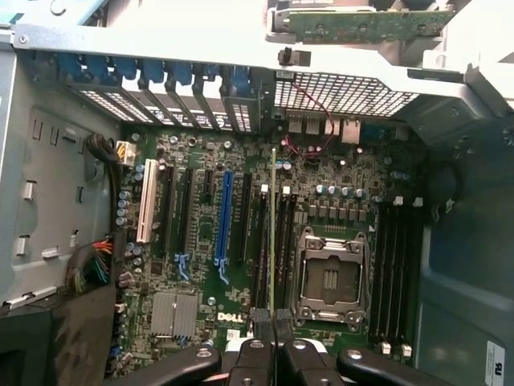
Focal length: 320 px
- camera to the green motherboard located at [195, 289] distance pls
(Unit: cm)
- That's 32.9 centimeters.
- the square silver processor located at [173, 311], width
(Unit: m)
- 0.046 meters wide.
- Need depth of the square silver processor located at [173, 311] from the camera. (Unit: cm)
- I'd say 32.2 centimeters.
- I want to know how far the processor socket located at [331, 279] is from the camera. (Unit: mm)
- 326 millimeters from the camera.
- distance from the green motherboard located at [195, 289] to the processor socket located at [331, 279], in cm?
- Roughly 14.1 centimeters in a straight line.
